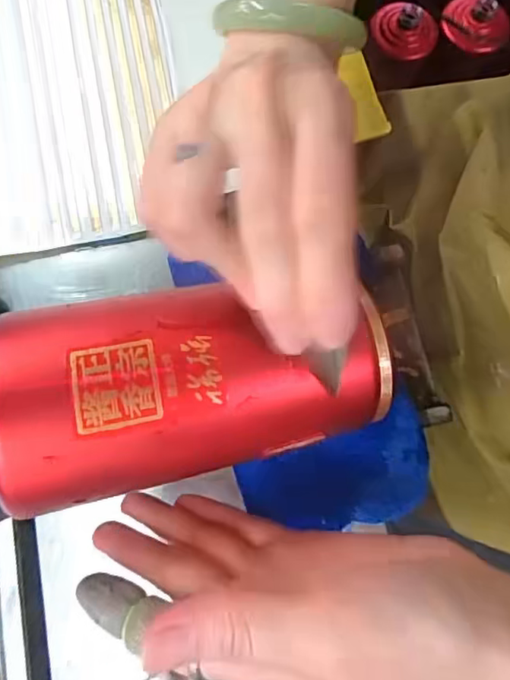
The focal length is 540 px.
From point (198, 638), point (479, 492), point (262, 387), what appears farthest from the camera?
point (479, 492)

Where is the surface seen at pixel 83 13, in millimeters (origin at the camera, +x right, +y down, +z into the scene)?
(-130, -248, 362)

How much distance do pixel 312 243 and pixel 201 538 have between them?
0.571 ft

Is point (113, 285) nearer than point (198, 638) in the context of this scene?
No

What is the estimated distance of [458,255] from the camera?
35.5cm

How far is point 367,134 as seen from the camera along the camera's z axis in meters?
0.343

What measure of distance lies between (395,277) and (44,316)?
0.661 ft

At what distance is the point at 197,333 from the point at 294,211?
0.273 ft

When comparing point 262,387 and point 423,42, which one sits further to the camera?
point 423,42

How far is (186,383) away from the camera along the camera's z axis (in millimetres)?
217

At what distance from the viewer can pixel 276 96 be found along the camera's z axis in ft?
0.536

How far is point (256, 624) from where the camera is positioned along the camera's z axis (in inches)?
7.63

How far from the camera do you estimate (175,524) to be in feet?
0.929

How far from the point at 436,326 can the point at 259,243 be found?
248 millimetres

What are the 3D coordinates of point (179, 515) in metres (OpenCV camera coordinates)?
(-0.038, 0.082, 0.288)

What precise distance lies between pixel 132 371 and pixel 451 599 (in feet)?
0.438

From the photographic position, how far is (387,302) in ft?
1.086

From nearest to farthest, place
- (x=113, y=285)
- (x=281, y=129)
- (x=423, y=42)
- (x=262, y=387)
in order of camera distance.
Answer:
(x=281, y=129)
(x=262, y=387)
(x=113, y=285)
(x=423, y=42)

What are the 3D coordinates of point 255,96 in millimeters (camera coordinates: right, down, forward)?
(0, -81, 166)

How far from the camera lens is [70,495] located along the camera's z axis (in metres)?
0.227

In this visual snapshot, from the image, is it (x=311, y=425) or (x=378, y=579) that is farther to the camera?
(x=311, y=425)

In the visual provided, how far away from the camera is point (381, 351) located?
0.257 meters
